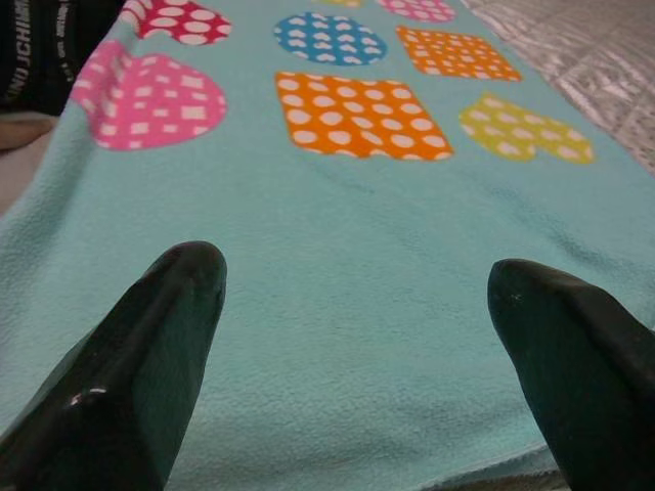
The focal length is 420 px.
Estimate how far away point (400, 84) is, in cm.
42.5
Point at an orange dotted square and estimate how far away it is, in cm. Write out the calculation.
Location: (335, 115)
Endpoints: (284, 111), (435, 123)
Size in the image = sqrt((435 - 284)**2 + (123 - 111)**2) = 151 px
Actual size ~ 13.7 cm
Depth = focal length * actual size / size in the image = 420 * 13.7 / 151 = 38.1 cm
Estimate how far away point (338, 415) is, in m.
0.179
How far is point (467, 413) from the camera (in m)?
0.187
